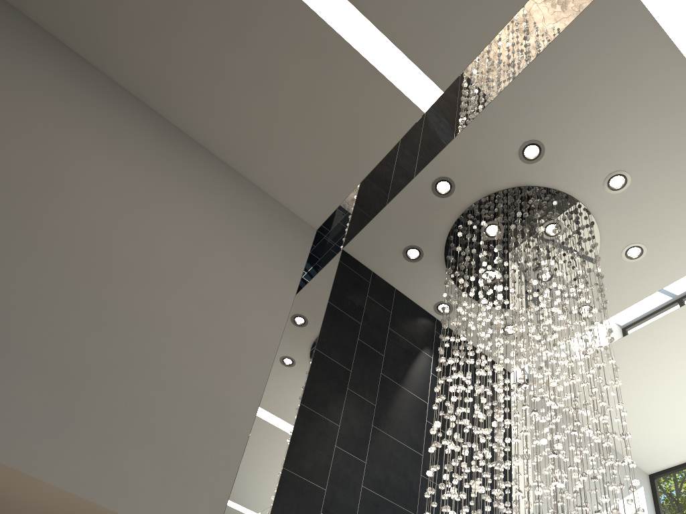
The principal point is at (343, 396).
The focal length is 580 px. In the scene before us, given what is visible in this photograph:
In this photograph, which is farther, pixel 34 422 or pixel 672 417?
pixel 672 417

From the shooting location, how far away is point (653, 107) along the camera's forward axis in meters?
4.00

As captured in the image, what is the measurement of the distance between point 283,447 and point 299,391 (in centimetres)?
50

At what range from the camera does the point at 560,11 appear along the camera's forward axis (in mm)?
3662

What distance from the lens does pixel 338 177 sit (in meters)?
4.82

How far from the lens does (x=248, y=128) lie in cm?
462

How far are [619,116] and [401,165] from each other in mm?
1589

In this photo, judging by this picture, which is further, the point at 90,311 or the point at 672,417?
the point at 672,417

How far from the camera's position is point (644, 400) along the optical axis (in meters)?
6.27

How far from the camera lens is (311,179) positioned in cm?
488

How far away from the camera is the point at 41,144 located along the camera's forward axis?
383cm

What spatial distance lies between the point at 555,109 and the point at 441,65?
869 mm

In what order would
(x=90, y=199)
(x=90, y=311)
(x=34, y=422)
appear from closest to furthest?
(x=34, y=422)
(x=90, y=311)
(x=90, y=199)

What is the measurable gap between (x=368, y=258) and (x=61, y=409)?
3.18 m

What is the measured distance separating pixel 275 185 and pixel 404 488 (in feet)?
9.15

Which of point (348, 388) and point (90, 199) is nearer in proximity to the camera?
point (90, 199)

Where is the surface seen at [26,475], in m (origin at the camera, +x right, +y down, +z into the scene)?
(-1.61, 0.41, 2.94)

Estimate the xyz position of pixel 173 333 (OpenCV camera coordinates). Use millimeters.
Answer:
(-1122, -412, 3830)

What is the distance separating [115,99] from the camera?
14.5ft

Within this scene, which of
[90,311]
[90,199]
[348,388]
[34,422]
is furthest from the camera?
[348,388]

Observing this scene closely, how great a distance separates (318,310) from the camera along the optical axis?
4810 millimetres

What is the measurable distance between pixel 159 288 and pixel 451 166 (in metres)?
2.46

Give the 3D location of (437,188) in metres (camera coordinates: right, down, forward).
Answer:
(0.78, -1.71, 4.76)
